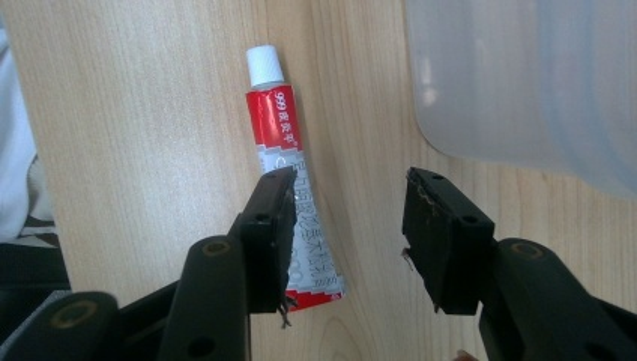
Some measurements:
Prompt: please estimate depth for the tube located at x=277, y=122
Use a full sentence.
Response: The z-distance from the camera to the tube located at x=277, y=122 is 142 mm.

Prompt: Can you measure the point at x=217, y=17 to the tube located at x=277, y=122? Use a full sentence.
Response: The tube located at x=277, y=122 lies at a distance from the point at x=217, y=17 of about 60 mm.

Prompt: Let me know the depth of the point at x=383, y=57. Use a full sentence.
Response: Relative to the camera, the point at x=383, y=57 sits at a depth of 163 mm.

